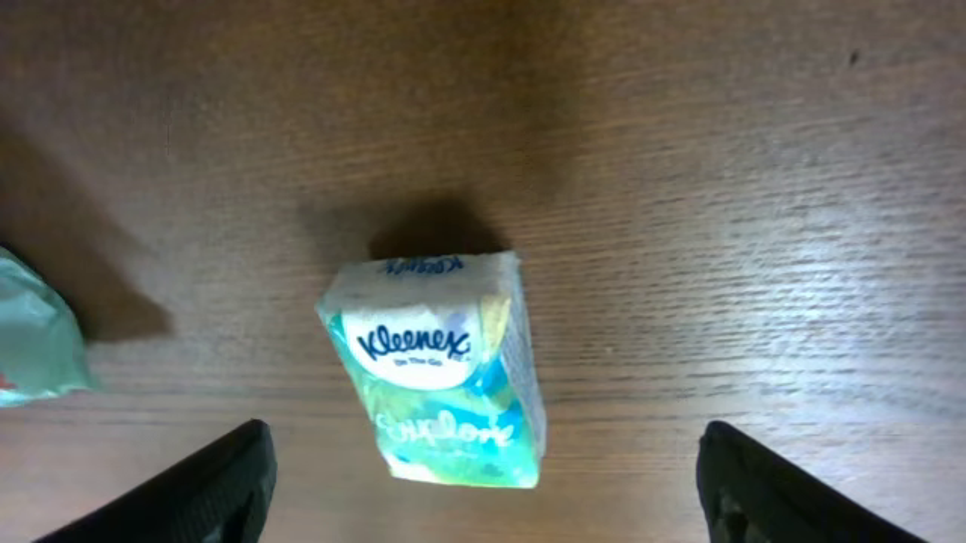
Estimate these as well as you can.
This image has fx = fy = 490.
If the Kleenex pack at (424, 315) were picked up and set down at the green packet at (46, 371), which way would it have moved across the image: left or right?
(A) right (B) left
Answer:
B
versus the green packet at (46, 371), is the Kleenex pack at (424, 315) farther or closer in camera depth?
(A) closer (B) farther
Answer:
A
down or up in the image to bring the gripper closer to the Kleenex pack at (424, 315)?
(A) up (B) down
Answer:
A
